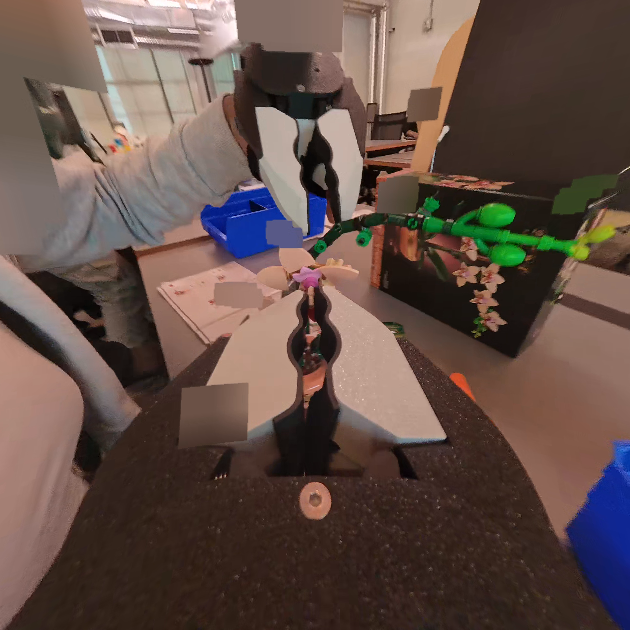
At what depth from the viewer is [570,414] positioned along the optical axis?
28.2 cm

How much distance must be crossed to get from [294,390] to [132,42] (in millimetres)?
7511

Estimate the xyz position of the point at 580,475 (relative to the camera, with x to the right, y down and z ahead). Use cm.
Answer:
(23.2, 14.0, 23.5)

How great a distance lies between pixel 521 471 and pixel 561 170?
427mm

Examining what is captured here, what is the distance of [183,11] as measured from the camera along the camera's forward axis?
489.7 cm

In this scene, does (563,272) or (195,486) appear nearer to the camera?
(195,486)

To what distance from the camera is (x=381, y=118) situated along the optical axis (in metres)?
3.02

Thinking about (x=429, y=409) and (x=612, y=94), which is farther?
(x=612, y=94)

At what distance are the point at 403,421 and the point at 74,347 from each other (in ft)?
1.02

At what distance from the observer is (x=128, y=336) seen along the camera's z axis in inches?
39.94

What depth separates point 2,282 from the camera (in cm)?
21.0

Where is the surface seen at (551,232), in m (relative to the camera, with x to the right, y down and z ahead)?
(0.234, -0.081, 0.265)

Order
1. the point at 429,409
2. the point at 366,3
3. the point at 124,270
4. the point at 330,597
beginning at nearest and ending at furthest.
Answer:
1. the point at 330,597
2. the point at 429,409
3. the point at 124,270
4. the point at 366,3

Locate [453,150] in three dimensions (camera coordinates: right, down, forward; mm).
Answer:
(222, -262, 430)

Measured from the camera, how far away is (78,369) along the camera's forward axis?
0.26 meters

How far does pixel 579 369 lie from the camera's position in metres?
0.33

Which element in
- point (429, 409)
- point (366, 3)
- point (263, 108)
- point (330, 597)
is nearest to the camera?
point (330, 597)

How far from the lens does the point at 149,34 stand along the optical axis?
15.940 feet

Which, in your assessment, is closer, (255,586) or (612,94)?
(255,586)

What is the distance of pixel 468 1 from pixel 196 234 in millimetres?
5509

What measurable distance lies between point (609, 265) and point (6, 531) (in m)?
2.87

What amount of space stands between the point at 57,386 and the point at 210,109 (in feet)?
0.93

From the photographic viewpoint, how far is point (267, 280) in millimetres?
149
